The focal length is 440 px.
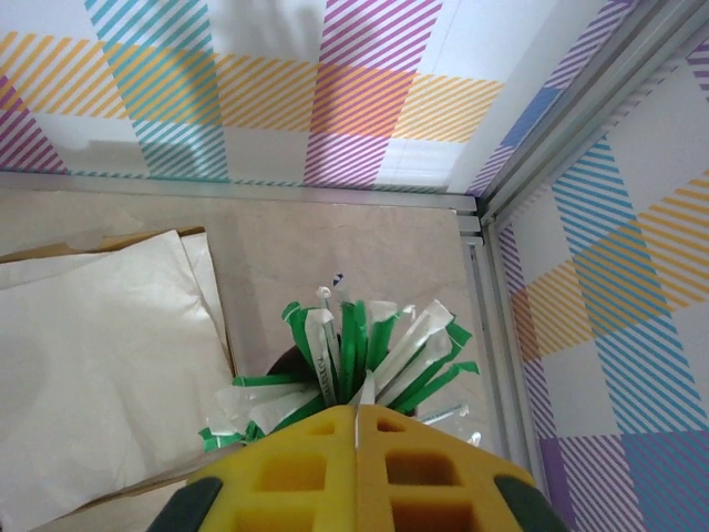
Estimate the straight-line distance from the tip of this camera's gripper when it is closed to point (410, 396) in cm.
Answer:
19.3

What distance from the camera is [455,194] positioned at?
57.7 cm

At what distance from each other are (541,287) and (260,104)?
1.204 feet

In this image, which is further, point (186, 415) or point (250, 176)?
point (250, 176)

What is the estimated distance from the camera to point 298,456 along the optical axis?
0.231 ft

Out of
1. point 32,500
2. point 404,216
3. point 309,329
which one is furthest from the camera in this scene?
point 404,216

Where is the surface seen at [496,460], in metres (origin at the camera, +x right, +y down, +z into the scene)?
(0.023, 0.030, 0.067)

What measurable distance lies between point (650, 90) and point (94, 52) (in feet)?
1.52

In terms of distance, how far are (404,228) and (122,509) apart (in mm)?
392

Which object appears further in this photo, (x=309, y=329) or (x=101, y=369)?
(x=101, y=369)

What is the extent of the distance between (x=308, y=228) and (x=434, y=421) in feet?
0.97

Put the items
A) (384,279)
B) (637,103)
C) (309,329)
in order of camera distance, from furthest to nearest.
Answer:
(384,279) → (637,103) → (309,329)

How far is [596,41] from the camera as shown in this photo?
369 millimetres

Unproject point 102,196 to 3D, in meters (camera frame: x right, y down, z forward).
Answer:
(-0.268, -0.077, 0.469)

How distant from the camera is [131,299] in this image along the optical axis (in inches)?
15.61

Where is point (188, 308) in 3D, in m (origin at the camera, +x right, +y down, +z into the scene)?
(-0.147, 0.038, 0.398)

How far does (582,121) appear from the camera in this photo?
1.353 ft

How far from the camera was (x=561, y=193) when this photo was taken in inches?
18.60

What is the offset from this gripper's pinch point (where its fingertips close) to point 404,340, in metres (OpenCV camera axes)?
(0.032, 0.009, 0.170)

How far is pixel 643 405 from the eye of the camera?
14.49 inches

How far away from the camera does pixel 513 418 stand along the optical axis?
474 mm

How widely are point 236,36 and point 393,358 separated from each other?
0.915 feet

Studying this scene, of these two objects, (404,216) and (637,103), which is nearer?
(637,103)

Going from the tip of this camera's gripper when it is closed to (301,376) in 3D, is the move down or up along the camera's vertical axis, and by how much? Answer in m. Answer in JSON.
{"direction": "down", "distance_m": 0.034}

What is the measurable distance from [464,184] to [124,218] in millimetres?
404

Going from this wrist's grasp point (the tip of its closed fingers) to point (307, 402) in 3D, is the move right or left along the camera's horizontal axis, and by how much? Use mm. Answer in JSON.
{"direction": "left", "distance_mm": 27}

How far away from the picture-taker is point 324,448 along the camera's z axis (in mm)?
72
